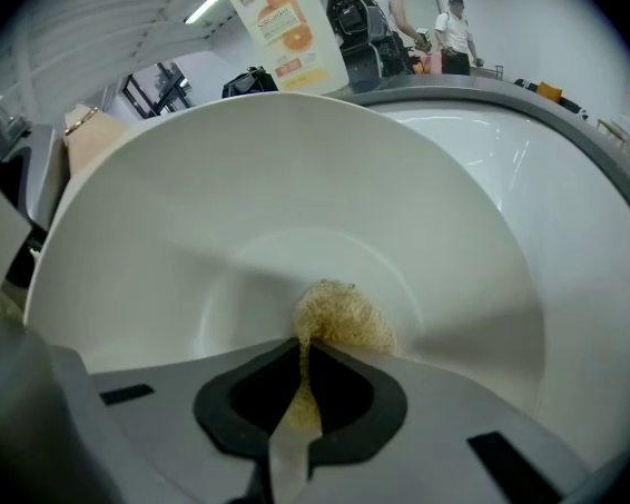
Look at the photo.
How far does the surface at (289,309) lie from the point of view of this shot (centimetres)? About 12.5 centimetres from the camera.
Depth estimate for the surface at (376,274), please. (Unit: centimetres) The camera is 13.7 centimetres from the surface at (376,274).
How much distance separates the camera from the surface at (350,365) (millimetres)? It's roughly 71 millimetres from the lens.
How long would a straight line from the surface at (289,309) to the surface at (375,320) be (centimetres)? That's roughly 6.7 centimetres.
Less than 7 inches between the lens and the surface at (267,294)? Yes
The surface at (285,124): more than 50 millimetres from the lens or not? Yes
